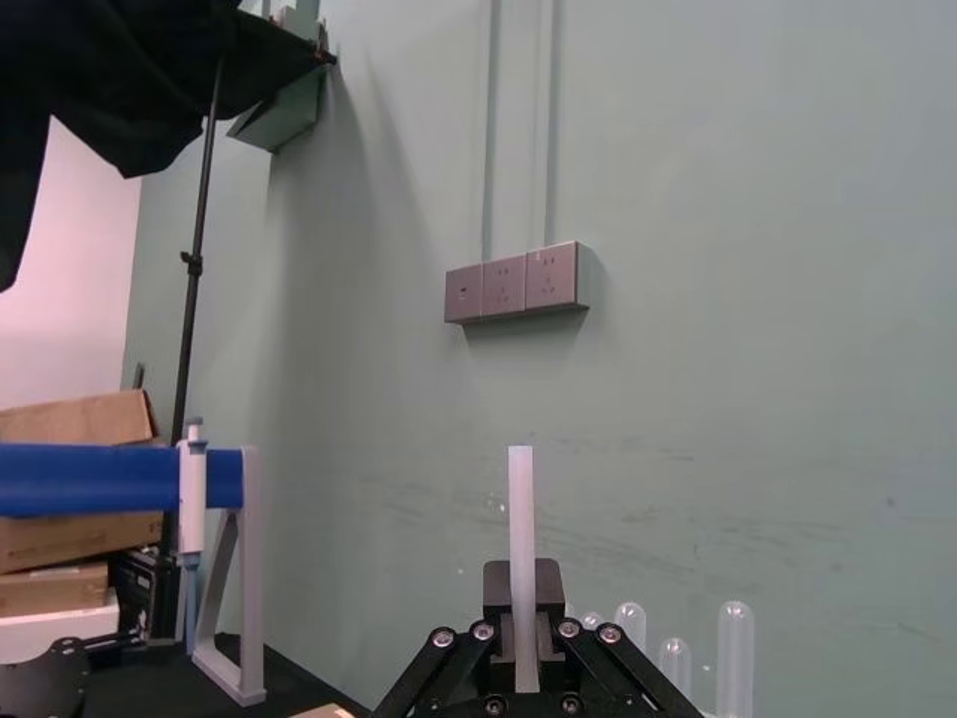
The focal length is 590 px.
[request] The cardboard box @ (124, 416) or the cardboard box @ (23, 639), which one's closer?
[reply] the cardboard box @ (23, 639)
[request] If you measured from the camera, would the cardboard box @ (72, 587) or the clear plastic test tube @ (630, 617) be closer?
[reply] the clear plastic test tube
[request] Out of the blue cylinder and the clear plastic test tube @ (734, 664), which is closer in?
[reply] the clear plastic test tube
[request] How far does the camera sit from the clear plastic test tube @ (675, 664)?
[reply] approx. 26.1 cm
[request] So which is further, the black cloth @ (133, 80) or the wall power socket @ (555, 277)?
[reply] the black cloth
